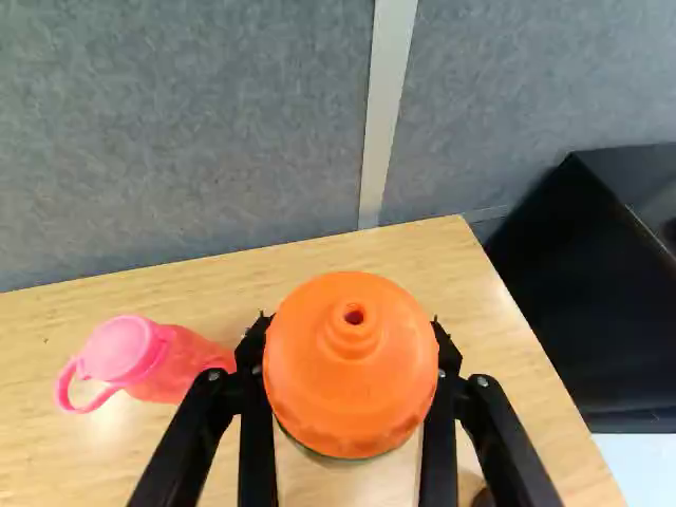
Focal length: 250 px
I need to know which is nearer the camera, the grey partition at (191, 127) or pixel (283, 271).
The grey partition at (191, 127)
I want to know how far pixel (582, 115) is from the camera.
38.3 cm
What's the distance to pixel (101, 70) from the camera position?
21.5 cm
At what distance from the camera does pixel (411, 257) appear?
42.9 cm
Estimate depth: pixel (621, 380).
39.8 cm
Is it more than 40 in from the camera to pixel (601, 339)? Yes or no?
No
